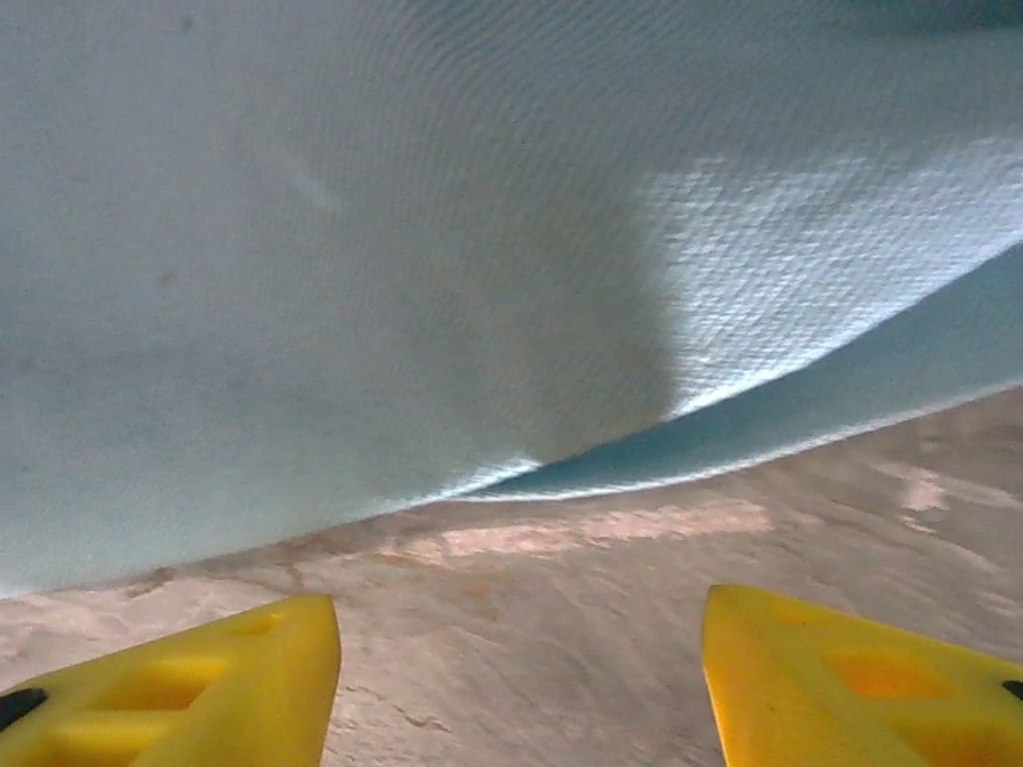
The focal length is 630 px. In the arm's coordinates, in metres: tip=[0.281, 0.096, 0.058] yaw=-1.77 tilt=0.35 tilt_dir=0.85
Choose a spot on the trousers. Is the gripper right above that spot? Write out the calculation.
Trousers: pixel (398, 272)
Spot straight below the gripper: (577, 502)
Error right in the image ≈ -0.038 m
Error up in the image ≈ 0.047 m
Image right, in the arm's axes = (cos(yaw), sin(yaw)) = (cos(-1.77), sin(-1.77)) = (-0.198, -0.980)
Image up, in the arm's axes = (-sin(yaw), cos(yaw)) = (0.980, -0.198)
Move = error right × image right + error up × image up = -0.038 × (-0.198, -0.980) + 0.047 × (0.980, -0.198) = (0.054, 0.028) m
Target = tip + move = (0.281, 0.096) + (0.054, 0.028) = (0.335, 0.124) m
Length of the move = √(0.054² + 0.028²) = 0.061 m
Lined up (within 0.02 m)? 0.061 ≥ 0.02, so no
